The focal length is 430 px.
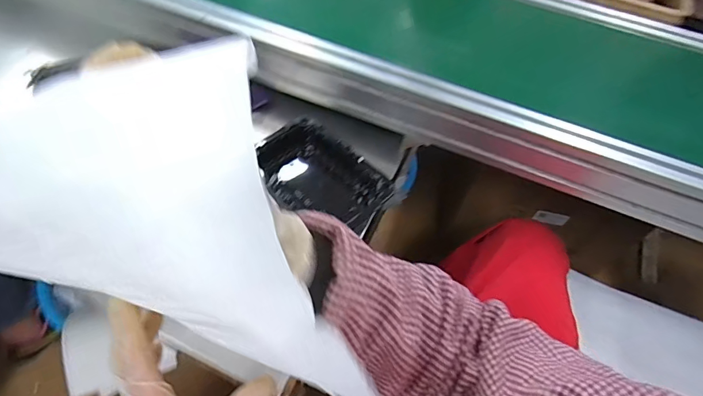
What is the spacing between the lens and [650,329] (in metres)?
0.646

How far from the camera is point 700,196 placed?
49.1 cm

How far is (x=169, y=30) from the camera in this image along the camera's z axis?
2.113 ft

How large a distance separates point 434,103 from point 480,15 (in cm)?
31.5

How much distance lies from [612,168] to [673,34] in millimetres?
290

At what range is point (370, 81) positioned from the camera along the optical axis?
22.51 inches

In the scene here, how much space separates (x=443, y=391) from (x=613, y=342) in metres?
0.502

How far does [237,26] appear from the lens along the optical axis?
0.598 m

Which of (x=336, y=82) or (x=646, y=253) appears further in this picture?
(x=646, y=253)

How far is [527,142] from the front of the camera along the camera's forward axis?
1.764 feet

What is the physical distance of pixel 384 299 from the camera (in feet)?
0.861

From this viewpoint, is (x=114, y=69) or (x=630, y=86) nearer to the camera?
(x=114, y=69)

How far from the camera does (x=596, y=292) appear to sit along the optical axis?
2.225 feet

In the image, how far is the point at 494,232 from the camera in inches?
24.15

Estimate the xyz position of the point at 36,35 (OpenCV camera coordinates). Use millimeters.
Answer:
(-546, -281, 740)

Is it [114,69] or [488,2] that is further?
[488,2]

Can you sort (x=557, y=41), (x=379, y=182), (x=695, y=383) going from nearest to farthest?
(x=379, y=182) → (x=695, y=383) → (x=557, y=41)

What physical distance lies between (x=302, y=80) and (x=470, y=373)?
45.6 centimetres

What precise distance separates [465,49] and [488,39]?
49 mm

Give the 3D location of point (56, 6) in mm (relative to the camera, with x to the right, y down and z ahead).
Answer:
(-485, -315, 701)

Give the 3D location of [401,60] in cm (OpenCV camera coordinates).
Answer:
(10.4, -28.8, 89.5)

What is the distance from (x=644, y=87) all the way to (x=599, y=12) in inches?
7.09

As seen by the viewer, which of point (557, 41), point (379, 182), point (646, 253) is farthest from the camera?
point (646, 253)
